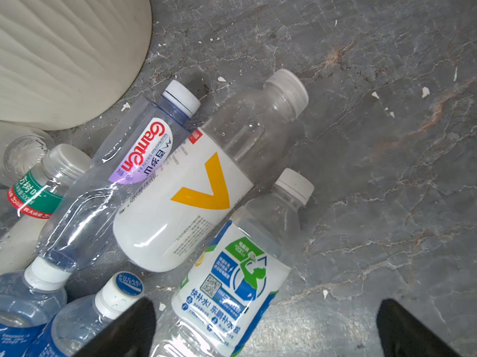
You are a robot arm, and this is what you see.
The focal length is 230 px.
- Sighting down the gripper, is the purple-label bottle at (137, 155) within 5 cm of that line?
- no
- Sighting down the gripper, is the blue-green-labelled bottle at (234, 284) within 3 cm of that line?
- no
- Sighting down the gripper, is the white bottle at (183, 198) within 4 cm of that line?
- no
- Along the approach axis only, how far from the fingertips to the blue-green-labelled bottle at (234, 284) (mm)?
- around 51 mm
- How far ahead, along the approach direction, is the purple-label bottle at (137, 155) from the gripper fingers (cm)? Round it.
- around 12 cm
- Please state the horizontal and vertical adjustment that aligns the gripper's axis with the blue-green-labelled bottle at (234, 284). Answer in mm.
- left 22 mm, down 48 mm
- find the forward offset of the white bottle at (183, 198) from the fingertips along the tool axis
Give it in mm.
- around 83 mm
